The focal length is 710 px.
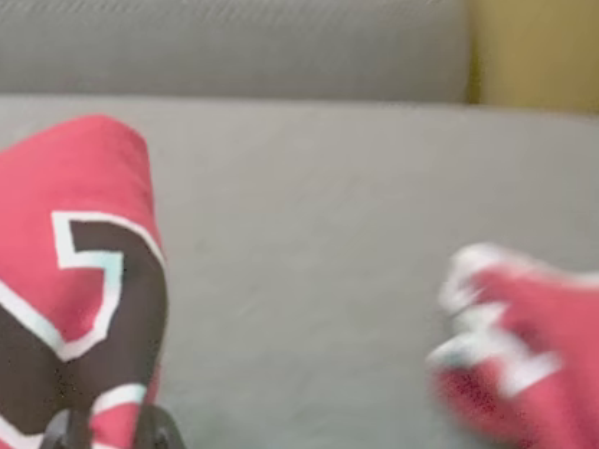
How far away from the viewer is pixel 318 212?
9.75 inches

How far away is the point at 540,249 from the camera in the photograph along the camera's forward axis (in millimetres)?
253

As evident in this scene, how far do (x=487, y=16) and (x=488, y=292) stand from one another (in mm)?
375

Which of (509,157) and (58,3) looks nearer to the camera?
(509,157)

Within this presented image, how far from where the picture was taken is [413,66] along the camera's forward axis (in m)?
0.49

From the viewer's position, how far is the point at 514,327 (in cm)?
17.3

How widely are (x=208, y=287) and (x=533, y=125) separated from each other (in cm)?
18.0

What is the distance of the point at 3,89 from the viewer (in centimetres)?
42.7

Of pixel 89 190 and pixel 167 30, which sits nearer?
pixel 89 190

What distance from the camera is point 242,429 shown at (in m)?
0.17

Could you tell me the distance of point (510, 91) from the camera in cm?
50.6

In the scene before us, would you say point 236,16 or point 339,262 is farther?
point 236,16

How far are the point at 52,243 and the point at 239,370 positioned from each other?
0.09 m

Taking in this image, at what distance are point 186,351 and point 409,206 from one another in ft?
0.34

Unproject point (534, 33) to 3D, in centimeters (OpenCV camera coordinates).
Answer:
(13.0, -10.6, 48.8)

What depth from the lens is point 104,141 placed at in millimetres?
129

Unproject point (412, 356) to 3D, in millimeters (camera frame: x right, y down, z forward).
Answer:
(30, 35, 202)

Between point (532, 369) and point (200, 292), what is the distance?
0.09 m

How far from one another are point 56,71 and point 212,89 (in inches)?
3.70

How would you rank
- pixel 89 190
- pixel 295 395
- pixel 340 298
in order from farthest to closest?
pixel 340 298
pixel 295 395
pixel 89 190

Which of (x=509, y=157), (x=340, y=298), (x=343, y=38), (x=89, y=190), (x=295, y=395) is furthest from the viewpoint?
(x=343, y=38)

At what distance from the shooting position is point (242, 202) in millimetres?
244

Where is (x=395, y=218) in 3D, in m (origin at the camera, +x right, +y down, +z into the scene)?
(0.030, -0.001, 0.253)
